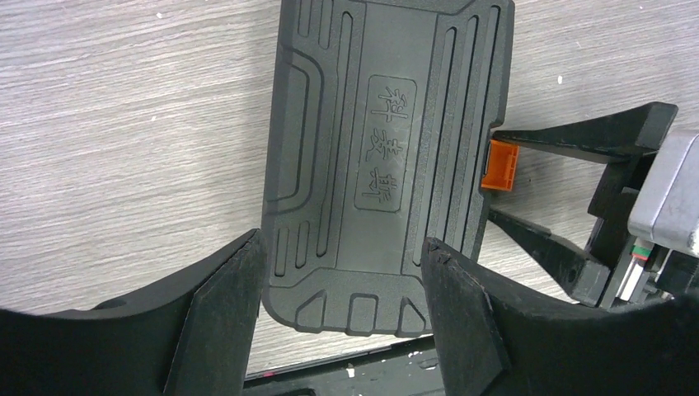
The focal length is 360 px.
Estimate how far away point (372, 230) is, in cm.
21.8
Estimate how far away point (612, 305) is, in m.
0.176
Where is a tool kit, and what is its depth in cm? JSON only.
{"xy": [379, 148], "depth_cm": 21.2}
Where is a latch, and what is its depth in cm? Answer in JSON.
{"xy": [499, 165], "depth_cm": 23.1}
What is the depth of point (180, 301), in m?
0.075
